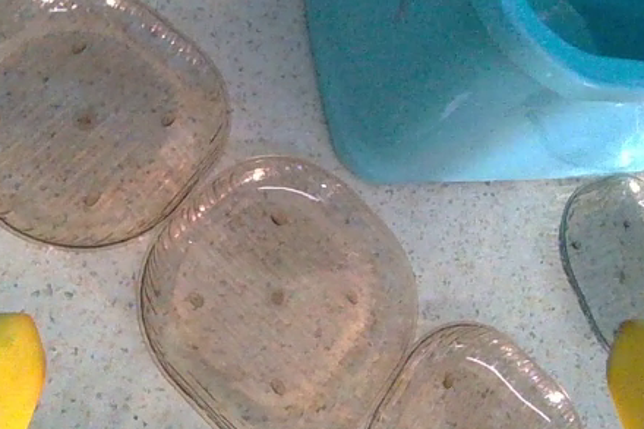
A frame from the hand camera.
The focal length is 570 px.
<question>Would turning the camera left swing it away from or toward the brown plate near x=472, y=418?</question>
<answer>away from</answer>
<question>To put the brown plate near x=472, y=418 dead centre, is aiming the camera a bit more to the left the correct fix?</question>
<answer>no</answer>
